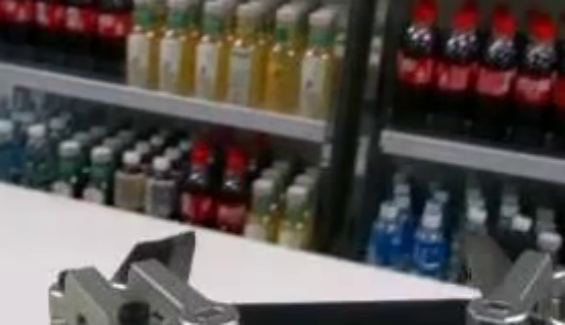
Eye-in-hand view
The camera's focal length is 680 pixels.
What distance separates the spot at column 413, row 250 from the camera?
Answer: I'd say 1274 mm.
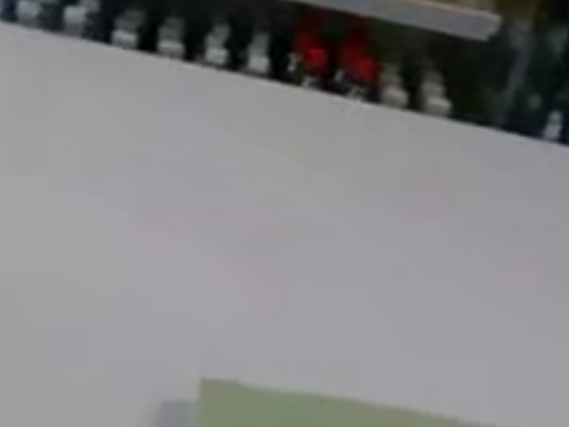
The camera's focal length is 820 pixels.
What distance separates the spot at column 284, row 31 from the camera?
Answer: I'd say 1437 mm.
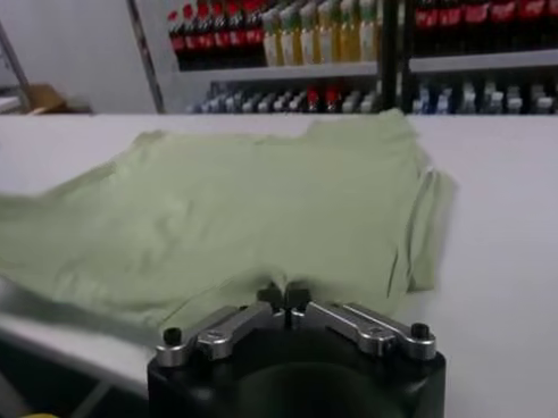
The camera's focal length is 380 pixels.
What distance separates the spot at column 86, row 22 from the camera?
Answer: I'd say 2392 mm.
